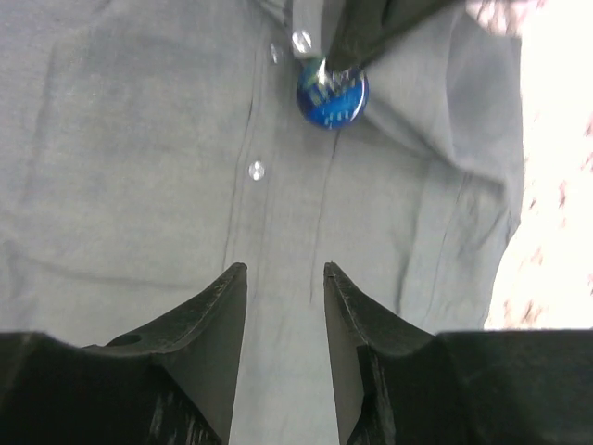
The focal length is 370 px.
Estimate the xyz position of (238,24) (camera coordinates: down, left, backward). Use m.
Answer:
(-0.137, 0.041, -0.248)

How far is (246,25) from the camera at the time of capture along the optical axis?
250mm

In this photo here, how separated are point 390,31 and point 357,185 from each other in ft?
0.375

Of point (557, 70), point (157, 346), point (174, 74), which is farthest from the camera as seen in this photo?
point (557, 70)

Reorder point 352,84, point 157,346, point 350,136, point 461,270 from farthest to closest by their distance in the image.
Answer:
point 461,270, point 350,136, point 352,84, point 157,346

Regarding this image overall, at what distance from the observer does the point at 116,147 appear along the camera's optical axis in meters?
0.233

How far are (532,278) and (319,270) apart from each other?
0.219 metres

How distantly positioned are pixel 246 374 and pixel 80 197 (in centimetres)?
16.2

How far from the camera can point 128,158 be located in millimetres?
236

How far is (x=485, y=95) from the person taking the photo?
306mm

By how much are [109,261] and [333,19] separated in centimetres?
20.9

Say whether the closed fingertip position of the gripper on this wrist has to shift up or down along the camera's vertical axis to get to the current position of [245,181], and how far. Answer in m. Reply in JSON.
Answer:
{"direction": "up", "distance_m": 0.051}

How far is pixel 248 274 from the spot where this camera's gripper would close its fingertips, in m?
0.115

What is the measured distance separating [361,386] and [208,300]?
0.181 ft

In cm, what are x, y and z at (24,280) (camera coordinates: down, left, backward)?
(3.4, 16.6, -21.7)

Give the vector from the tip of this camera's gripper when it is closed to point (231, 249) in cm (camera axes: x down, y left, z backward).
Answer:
(-0.2, 4.2, -10.7)

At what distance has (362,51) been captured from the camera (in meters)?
0.207

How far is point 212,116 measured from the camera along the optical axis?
25.4cm

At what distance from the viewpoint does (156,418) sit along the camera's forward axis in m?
0.061

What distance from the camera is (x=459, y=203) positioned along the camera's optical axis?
1.029 feet

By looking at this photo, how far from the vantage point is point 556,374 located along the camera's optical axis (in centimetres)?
3.2

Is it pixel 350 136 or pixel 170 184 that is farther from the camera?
pixel 350 136

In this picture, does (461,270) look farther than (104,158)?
Yes

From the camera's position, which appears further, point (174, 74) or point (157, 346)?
point (174, 74)

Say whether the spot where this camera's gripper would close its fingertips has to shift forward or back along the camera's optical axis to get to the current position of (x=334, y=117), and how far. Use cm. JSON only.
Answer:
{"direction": "forward", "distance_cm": 7.5}

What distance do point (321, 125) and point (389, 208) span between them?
10.0cm

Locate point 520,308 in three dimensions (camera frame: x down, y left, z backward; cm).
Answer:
(7.8, -20.7, -33.8)
